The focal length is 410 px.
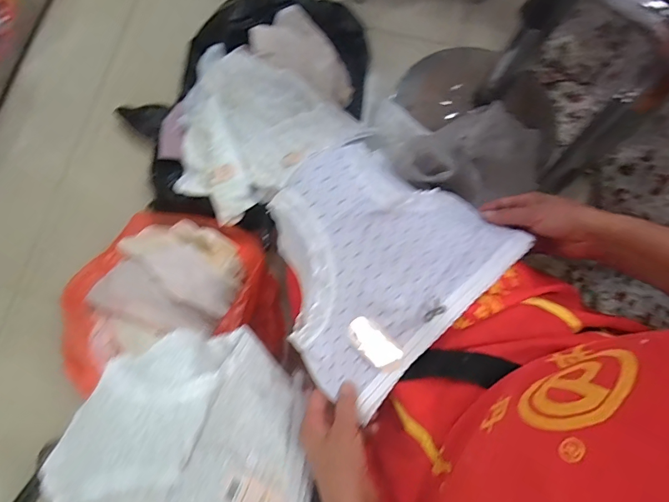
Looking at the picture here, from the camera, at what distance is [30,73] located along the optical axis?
39.29 inches

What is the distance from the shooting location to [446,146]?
0.721 metres

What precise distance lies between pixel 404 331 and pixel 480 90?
65.0cm

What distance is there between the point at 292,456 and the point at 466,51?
3.142 ft

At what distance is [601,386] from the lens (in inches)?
10.53

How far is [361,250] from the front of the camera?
0.421 metres

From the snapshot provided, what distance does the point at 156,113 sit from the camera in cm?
92.2

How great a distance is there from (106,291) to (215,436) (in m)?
0.437

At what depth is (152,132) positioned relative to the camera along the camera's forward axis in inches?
37.07

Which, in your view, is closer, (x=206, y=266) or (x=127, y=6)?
(x=206, y=266)

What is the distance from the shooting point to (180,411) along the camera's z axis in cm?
39.6

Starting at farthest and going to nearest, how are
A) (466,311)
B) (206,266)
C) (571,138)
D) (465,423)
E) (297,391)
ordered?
(571,138) → (206,266) → (297,391) → (466,311) → (465,423)

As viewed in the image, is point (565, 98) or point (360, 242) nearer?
point (360, 242)

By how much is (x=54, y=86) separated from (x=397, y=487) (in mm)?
1183

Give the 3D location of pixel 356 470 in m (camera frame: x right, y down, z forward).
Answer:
(0.018, 0.188, 0.360)

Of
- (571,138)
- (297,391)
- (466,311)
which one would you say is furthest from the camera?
(571,138)

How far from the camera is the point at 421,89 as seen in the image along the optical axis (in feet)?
3.201

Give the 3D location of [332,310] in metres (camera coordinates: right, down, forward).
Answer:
(-0.003, 0.062, 0.437)

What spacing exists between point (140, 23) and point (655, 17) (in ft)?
3.633

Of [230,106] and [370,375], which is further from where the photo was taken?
[230,106]

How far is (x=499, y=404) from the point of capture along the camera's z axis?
331 millimetres

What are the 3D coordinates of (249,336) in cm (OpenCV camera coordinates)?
(-10.4, 10.3, 49.8)

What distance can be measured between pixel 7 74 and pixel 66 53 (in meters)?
0.149
